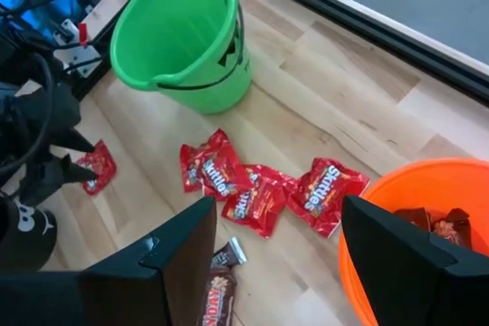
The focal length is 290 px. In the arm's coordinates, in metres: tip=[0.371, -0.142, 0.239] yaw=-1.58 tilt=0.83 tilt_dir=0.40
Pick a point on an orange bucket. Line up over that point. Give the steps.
Orange bucket: pixel (439, 185)
Where the gripper would land: (357, 255)
Offset right in the image ≈ 0.078 m
Offset up in the image ≈ 0.046 m
Image right, in the arm's axes = (cos(yaw), sin(yaw)) = (cos(-1.58), sin(-1.58)) = (-0.009, -1.000)
Image up, in the arm's axes = (-sin(yaw), cos(yaw)) = (1.000, -0.009)
Move = offset right * image right + offset up * image up = 0.078 * (-0.009, -1.000) + 0.046 * (1.000, -0.009) = (0.045, -0.078) m
Target = tip + move = (0.371, -0.142) + (0.045, -0.078) = (0.416, -0.220) m
Distance to move = sqrt(0.045^2 + (-0.078)^2) = 0.090 m
Lined up before moving (within 0.02 m)? 0.090 >= 0.02, so no
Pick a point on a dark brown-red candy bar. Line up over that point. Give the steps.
Dark brown-red candy bar: pixel (220, 288)
Where the gripper would land: (357, 255)
Offset right in the image ≈ -0.149 m
Offset up in the image ≈ -0.033 m
Image right, in the arm's axes = (cos(yaw), sin(yaw)) = (cos(-1.58), sin(-1.58)) = (-0.009, -1.000)
Image up, in the arm's axes = (-sin(yaw), cos(yaw)) = (1.000, -0.009)
Move = offset right * image right + offset up * image up = -0.149 * (-0.009, -1.000) + (-0.033) * (1.000, -0.009) = (-0.032, 0.149) m
Target = tip + move = (0.371, -0.142) + (-0.032, 0.149) = (0.339, 0.007) m
Distance to move = sqrt((-0.032)^2 + 0.149^2) = 0.152 m
Lined up before moving (within 0.02 m)? 0.152 >= 0.02, so no
